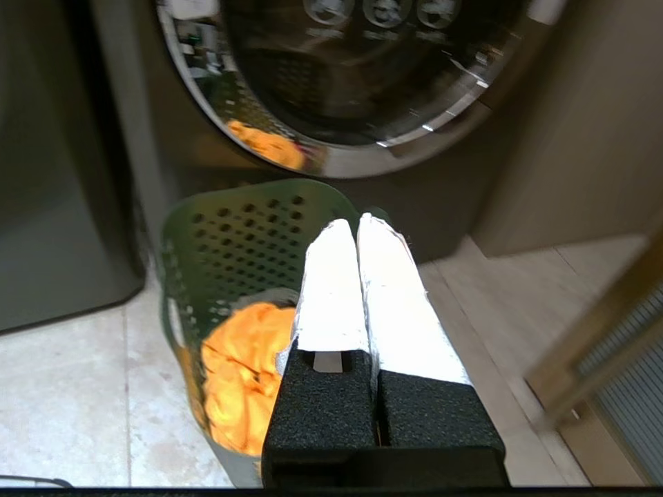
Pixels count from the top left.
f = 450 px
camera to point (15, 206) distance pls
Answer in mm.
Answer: 619
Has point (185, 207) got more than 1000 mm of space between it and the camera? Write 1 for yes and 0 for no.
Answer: 0
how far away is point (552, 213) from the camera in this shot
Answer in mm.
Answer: 955
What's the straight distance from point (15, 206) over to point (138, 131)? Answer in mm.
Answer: 209
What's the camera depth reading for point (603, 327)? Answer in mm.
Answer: 681
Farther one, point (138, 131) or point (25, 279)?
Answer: point (25, 279)
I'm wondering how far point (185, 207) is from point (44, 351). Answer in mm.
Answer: 410
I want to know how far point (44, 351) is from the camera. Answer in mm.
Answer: 773
